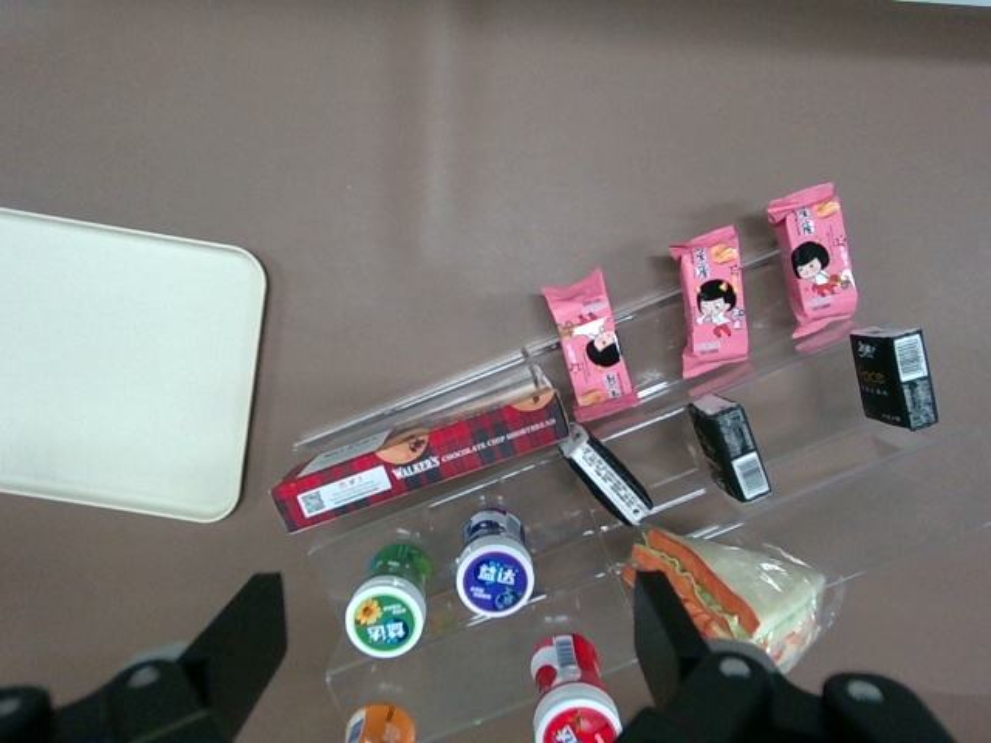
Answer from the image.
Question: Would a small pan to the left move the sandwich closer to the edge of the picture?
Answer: Yes.

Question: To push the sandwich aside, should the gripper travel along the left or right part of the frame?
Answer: Right.

